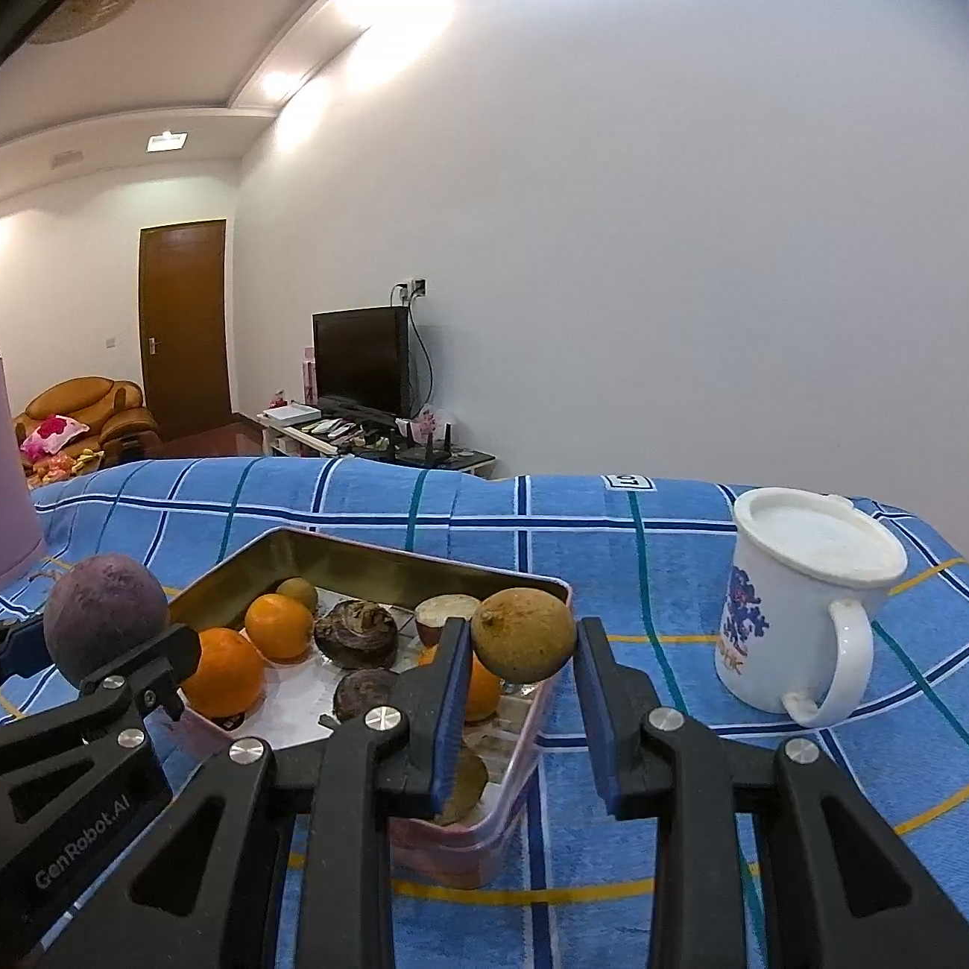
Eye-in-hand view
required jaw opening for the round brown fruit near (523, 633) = 26 mm.
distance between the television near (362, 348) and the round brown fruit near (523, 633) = 1956 mm.
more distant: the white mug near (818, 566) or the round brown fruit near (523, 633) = The white mug.
